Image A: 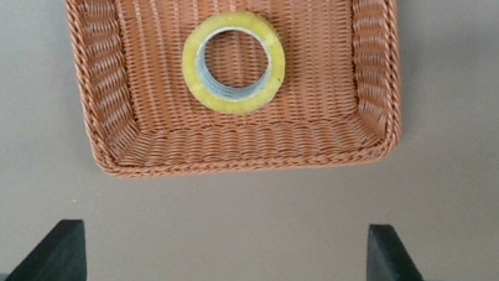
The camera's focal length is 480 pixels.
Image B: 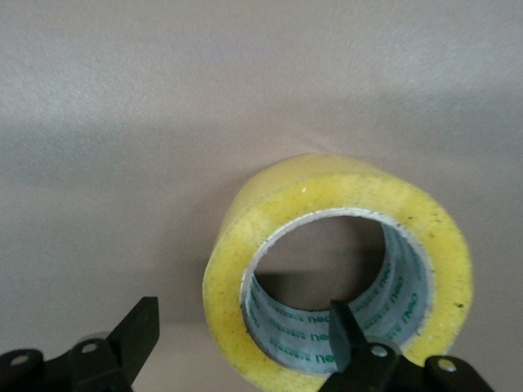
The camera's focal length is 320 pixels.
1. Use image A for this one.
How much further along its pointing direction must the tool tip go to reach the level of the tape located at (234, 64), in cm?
41.5cm
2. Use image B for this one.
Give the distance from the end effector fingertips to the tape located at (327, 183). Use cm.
9.1cm
